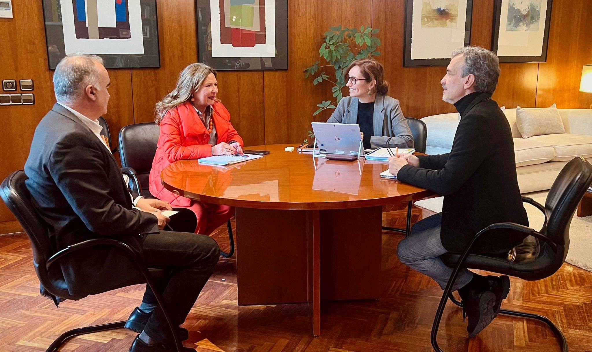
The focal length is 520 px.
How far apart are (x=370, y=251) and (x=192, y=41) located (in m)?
2.69

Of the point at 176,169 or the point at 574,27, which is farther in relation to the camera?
the point at 574,27

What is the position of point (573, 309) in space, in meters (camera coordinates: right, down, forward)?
(1.59, 0.76, 3.01)

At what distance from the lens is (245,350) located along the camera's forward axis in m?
2.56

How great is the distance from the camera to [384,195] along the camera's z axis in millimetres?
2320

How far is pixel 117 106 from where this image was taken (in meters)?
4.45

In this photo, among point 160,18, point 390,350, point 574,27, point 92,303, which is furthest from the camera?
point 574,27

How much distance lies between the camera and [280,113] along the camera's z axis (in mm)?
5191

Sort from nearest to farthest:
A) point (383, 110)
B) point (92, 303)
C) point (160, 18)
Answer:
1. point (92, 303)
2. point (383, 110)
3. point (160, 18)

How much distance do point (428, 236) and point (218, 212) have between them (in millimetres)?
1423

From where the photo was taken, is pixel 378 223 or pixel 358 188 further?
pixel 378 223

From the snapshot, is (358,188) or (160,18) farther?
(160,18)

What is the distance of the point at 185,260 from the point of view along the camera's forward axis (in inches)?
91.7

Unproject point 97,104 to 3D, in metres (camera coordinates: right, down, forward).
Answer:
(-0.84, -0.30, 2.22)

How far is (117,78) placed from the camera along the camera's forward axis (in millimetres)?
4398

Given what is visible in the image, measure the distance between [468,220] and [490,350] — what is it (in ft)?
2.34

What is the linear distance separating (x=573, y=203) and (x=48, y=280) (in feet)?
7.11

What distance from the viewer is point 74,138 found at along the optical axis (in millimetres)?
1970

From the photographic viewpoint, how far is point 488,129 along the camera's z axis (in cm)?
229

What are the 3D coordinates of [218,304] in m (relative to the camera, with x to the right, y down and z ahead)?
(-0.45, 0.75, 3.07)

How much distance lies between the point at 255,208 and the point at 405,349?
3.36ft

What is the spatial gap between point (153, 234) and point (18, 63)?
102 inches

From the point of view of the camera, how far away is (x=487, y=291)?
2508 mm
